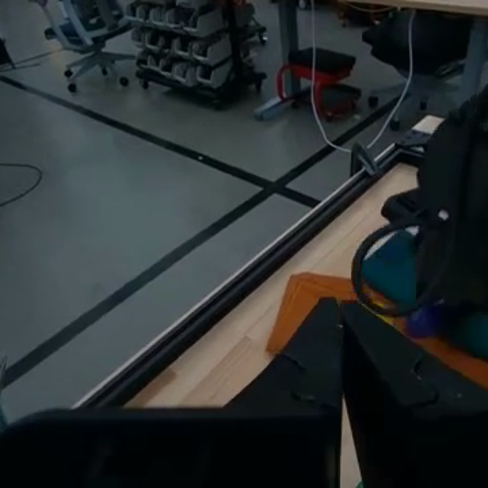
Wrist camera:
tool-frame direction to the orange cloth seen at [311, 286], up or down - down
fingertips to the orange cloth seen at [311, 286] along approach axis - 37 centimeters
